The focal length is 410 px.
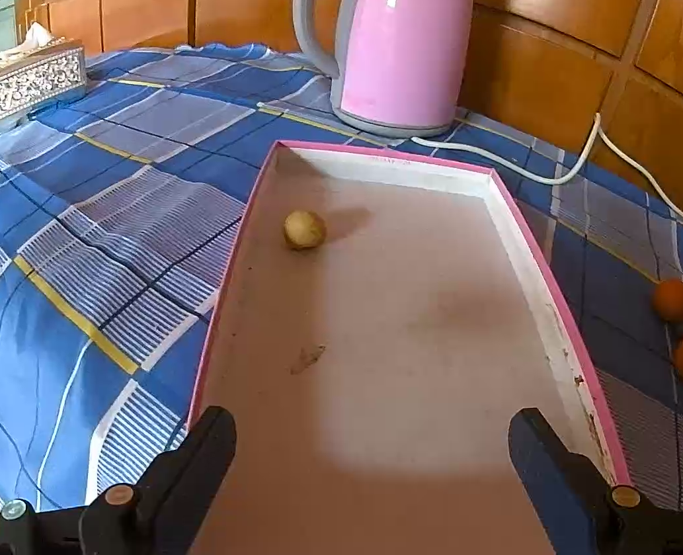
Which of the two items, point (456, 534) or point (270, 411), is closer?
point (456, 534)

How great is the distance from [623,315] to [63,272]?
1.321 feet

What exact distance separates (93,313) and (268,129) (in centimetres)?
26.6

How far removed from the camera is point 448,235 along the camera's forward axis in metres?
0.286

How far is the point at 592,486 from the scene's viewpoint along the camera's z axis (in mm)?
64

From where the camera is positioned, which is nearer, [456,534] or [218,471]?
[218,471]

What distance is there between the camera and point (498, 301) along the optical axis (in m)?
0.242

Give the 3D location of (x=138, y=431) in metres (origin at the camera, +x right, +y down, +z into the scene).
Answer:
(-0.096, 0.070, 0.163)

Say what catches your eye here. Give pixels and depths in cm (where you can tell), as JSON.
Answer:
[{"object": "pink kettle", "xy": [401, 30], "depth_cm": 33.4}, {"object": "pink-rimmed tray", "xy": [547, 288], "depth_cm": 22.1}, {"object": "tissue box", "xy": [34, 83]}]

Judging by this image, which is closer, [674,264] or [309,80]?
[674,264]

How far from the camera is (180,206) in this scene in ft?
0.931

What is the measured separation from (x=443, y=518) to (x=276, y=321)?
12.8cm

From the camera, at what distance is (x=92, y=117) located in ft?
1.375

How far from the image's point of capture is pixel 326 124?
411 millimetres

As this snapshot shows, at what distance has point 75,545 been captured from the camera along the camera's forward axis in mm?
53

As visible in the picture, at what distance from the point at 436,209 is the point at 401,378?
0.160m

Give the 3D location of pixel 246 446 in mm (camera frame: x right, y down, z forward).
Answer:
(-41, 72, 160)

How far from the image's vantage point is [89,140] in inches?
14.58
